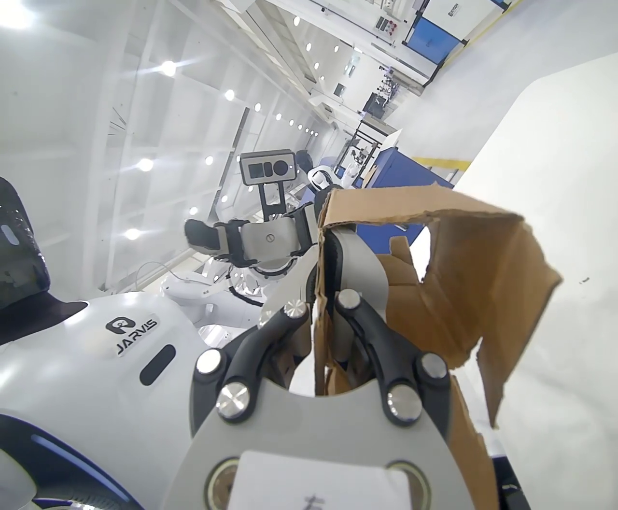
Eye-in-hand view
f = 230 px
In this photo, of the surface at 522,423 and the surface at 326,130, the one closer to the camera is the surface at 522,423.
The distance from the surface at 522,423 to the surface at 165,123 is 16.4 ft.
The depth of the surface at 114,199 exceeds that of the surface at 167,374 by 10.2 ft.
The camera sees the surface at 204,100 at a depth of 13.8 ft.
